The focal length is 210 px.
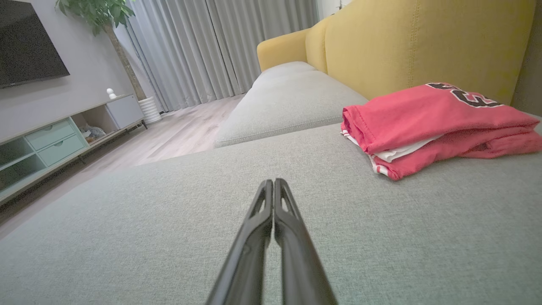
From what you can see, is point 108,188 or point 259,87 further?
point 259,87

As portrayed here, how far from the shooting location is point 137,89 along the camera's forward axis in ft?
9.847

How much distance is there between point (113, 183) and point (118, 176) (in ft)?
0.119

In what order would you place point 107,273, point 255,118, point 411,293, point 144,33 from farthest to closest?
1. point 144,33
2. point 255,118
3. point 107,273
4. point 411,293

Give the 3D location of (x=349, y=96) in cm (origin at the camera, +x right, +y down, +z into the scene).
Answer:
(26.1, -24.4, 69.9)

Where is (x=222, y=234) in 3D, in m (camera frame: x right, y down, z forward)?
(-0.055, 0.073, 0.235)

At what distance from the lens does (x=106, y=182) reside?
479 millimetres

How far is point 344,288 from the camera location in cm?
16.5

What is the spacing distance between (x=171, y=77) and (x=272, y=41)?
1996 millimetres

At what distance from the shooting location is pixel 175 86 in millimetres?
3633

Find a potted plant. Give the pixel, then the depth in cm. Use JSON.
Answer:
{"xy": [98, 12], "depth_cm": 242.2}

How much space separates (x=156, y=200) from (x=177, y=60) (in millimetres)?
3871

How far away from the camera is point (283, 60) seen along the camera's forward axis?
8.506ft

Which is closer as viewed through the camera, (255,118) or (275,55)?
(255,118)

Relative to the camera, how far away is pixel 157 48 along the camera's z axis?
11.000 ft

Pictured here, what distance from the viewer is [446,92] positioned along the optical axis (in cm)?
28.6

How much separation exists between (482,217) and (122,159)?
7.805 ft

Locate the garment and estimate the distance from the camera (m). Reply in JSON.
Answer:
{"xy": [431, 126], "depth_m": 0.248}

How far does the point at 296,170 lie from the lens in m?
0.305
